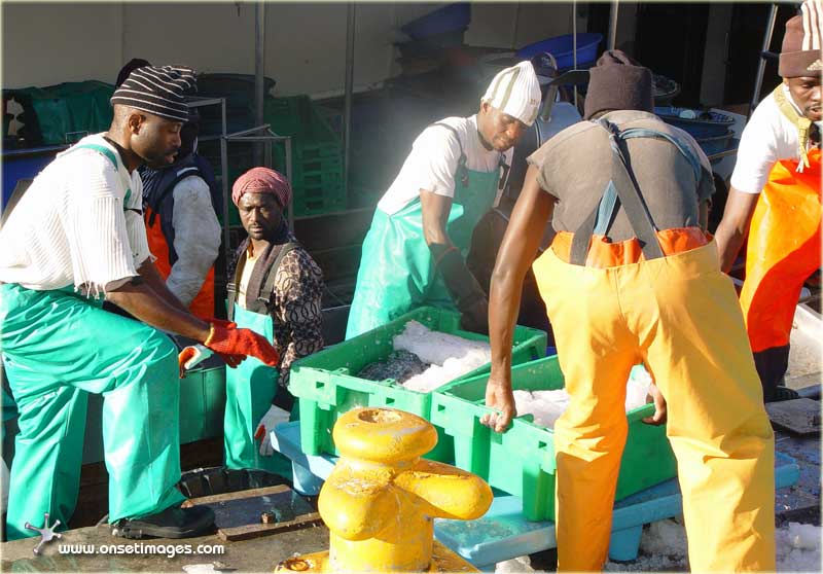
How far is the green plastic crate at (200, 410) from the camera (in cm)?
439.1
